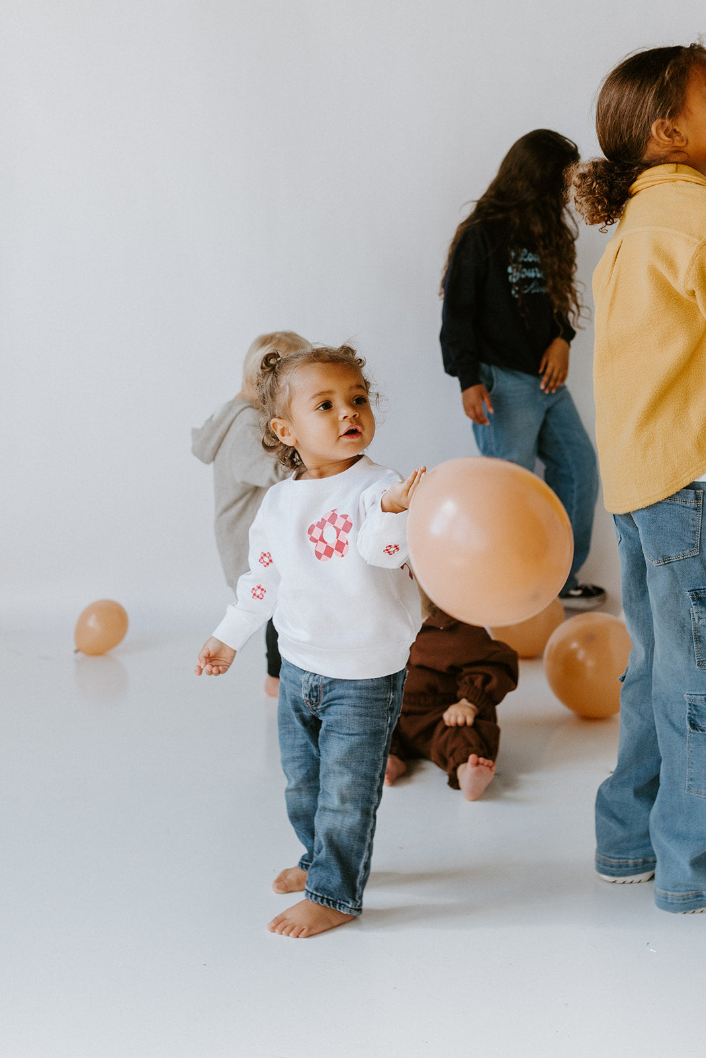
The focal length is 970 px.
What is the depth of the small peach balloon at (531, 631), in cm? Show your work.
Opposite edges: (494, 638), (563, 607)
Physical span across the view ≈ 22.0 cm
Apparent span = √((563 - 494)² + (638 - 607)²) = 76 px
Depth = focal length · physical span / apparent span = 970 · 22.0 / 76 = 280.8 cm
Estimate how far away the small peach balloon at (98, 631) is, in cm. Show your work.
Opposite edges: (101, 600), (101, 655)
Physical span across the view ≈ 17.3 cm
Apparent span = 655 - 600 = 55 px
Depth = focal length · physical span / apparent span = 970 · 17.3 / 55 = 305.1 cm
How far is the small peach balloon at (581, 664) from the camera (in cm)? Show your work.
Opposite edges: (587, 612), (587, 717)
Physical span across the view ≈ 24.9 cm
Apparent span = 717 - 612 = 105 px
Depth = focal length · physical span / apparent span = 970 · 24.9 / 105 = 230.0 cm
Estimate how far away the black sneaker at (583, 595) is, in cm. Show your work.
Opposite edges: (559, 596), (606, 599)
Physical span across the view ≈ 15.8 cm
Apparent span = √((606 - 559)² + (599 - 596)²) = 47 px
Depth = focal length · physical span / apparent span = 970 · 15.8 / 47 = 326.1 cm
